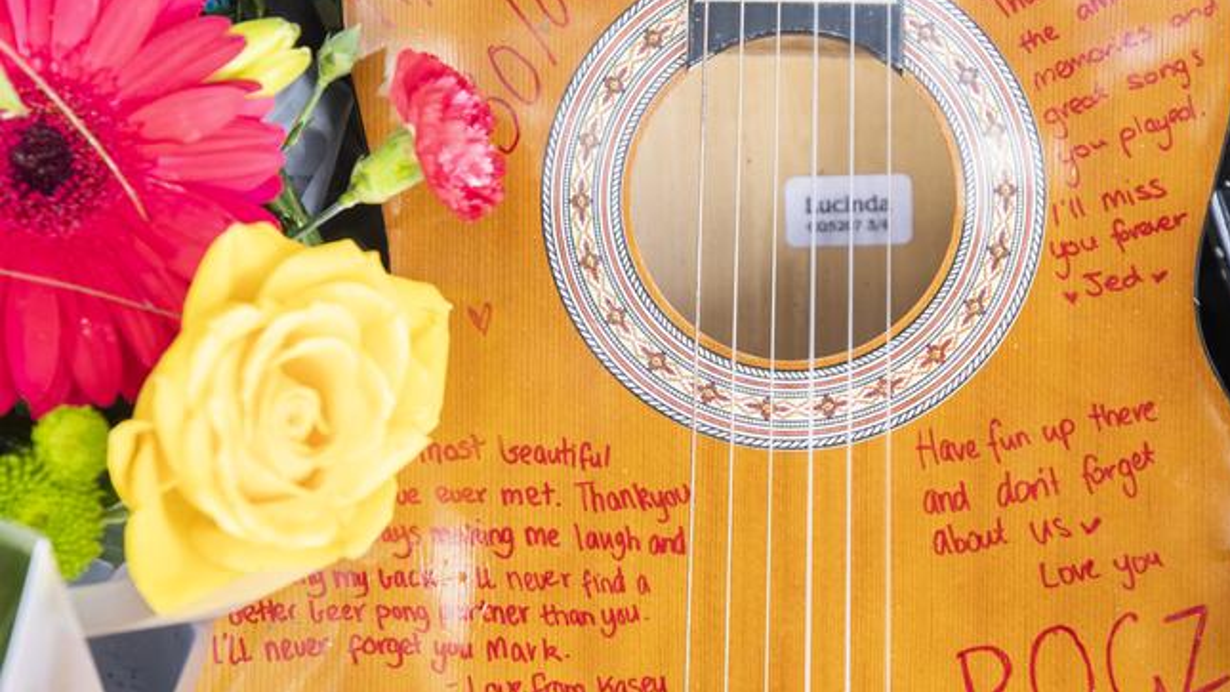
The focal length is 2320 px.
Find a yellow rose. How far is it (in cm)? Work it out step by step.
Location: (273, 420)
Edge pixels: (159, 609), (376, 258)
Span in the image = √((376 − 159)² + (609 − 258)²) = 413 px
Actual span ≈ 8.9 cm
Distance = focal length × actual span ÷ span in the image = 2320 × 8.9 ÷ 413 = 50.0 cm
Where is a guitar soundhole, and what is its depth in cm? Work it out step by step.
Location: (788, 183)
Edge pixels: (542, 220), (1044, 220)
Span in the image = 1044 − 542 = 502 px
Actual span ≈ 14.3 cm
Distance = focal length × actual span ÷ span in the image = 2320 × 14.3 ÷ 502 = 66.1 cm
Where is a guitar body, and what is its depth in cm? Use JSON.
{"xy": [779, 601], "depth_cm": 65.1}
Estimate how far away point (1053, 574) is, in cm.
65.2
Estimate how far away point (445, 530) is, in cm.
65.6
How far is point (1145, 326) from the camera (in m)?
0.657
